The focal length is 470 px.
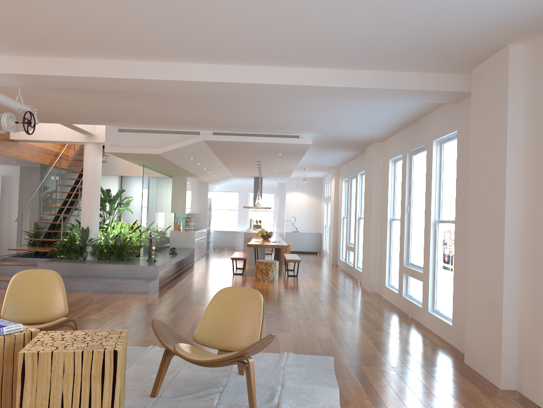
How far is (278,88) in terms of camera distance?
4.80 meters

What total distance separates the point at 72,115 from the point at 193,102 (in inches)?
89.8

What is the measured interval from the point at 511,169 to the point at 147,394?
3.32 metres

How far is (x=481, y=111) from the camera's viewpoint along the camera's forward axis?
4312mm

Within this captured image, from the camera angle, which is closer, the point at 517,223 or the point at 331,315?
the point at 517,223

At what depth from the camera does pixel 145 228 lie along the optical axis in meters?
9.97

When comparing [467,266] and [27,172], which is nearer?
[467,266]

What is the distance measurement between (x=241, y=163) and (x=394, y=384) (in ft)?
26.4

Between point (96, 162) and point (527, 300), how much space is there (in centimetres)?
762

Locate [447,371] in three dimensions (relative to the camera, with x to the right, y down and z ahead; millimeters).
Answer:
(1566, 1491, 4190)

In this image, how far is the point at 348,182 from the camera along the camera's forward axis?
463 inches

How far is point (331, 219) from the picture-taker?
13.7 metres

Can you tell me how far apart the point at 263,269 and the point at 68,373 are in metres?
6.70

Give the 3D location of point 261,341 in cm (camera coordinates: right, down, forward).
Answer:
(-6, 90, 310)

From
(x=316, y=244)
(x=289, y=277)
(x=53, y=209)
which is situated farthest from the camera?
(x=316, y=244)

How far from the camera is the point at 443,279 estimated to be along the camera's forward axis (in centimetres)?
560

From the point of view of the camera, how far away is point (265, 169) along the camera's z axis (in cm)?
1254

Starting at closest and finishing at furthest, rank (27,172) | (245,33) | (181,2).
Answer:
(181,2) → (245,33) → (27,172)

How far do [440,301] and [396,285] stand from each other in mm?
1884

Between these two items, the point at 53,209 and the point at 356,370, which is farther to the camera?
the point at 53,209

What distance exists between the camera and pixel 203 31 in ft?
12.5

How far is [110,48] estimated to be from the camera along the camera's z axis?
4.28 meters

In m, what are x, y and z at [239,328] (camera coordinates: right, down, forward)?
(-0.25, 0.97, 3.67)
